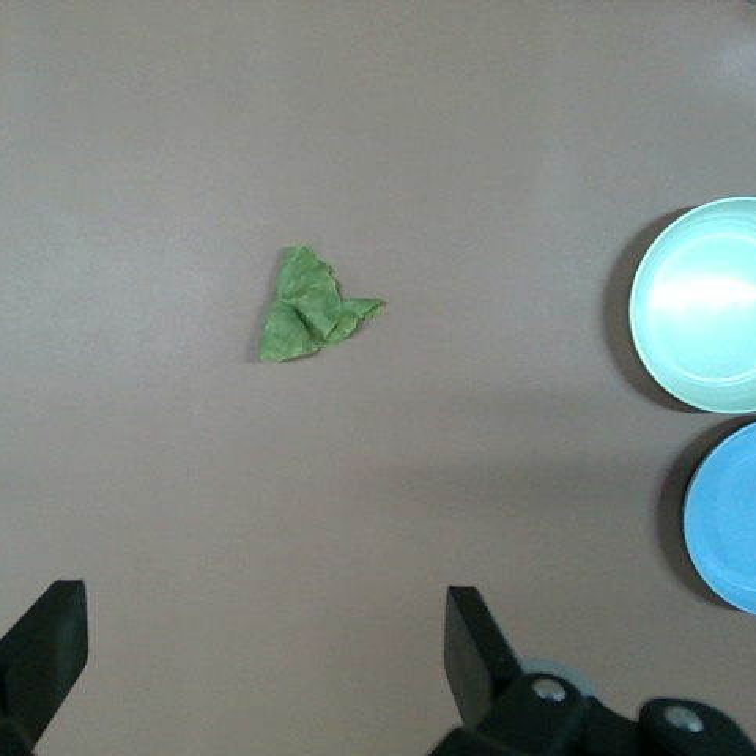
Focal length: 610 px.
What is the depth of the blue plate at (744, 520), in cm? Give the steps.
True size ≈ 17.9 cm
Opposite edges: (744, 427), (744, 610)
Size in pixels = 610 - 427 = 183 px
Distance = focal length · true size / size in pixels = 610 · 17.9 / 183 = 59.7 cm
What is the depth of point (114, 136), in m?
0.582
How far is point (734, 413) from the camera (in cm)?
56.8
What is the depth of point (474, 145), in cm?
57.7
